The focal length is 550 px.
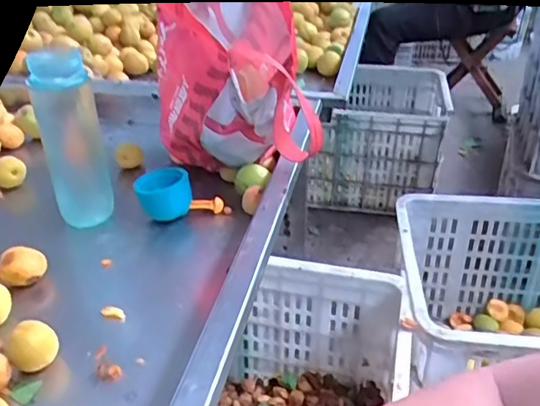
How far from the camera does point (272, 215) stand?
576 millimetres

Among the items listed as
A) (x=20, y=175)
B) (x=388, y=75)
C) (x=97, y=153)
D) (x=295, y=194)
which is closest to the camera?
(x=97, y=153)

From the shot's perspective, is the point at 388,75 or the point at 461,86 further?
the point at 461,86

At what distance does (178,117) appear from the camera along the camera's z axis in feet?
2.307

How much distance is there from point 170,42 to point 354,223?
2.373 feet

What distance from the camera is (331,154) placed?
1.246 m

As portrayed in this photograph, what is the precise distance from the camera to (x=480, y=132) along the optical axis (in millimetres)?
1397

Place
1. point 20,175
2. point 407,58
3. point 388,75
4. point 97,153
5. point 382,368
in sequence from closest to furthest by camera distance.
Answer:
1. point 97,153
2. point 20,175
3. point 382,368
4. point 388,75
5. point 407,58

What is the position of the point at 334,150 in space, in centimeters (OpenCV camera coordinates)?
(14.7, -11.9, 125.5)

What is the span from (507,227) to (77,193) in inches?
25.86

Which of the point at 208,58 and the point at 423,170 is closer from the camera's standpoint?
the point at 208,58

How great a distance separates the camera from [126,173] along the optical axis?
759 mm

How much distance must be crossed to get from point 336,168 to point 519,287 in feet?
1.643

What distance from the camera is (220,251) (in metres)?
0.617

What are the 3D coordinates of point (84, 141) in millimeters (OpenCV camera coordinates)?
(-195, -65, 581)

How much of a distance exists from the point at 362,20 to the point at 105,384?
119.9cm

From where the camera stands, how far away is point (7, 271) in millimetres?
544

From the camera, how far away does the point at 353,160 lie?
1.270 m

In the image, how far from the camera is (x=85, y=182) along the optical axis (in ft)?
2.059

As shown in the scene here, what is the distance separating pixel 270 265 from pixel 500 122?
875mm

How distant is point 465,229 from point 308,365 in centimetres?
33.9

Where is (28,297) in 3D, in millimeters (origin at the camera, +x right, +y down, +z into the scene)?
(-248, 97, 568)

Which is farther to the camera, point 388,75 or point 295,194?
point 388,75
